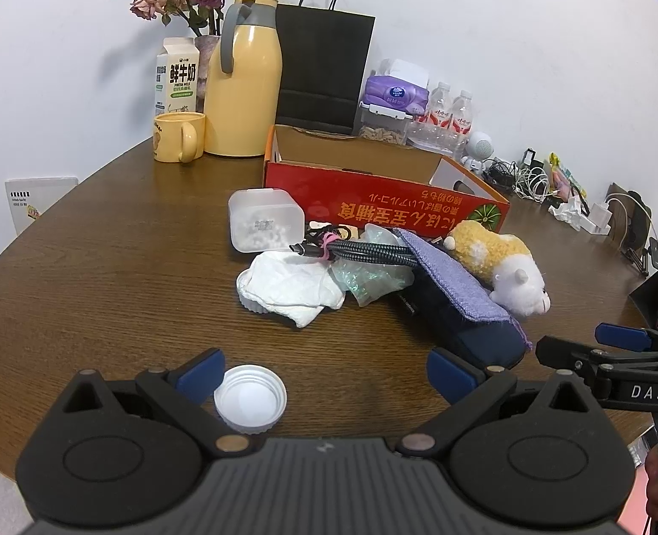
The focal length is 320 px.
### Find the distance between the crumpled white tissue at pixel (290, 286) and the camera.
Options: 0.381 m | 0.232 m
0.232 m

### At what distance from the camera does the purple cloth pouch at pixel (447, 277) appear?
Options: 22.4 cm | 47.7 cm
22.4 cm

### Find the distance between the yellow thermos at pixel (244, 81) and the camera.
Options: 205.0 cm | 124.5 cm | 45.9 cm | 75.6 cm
45.9 cm

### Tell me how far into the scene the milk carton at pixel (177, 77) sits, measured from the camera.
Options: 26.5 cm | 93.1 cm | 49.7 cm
49.7 cm

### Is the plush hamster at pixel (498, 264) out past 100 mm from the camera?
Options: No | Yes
Yes

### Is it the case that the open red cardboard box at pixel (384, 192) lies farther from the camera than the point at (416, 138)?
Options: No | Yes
No

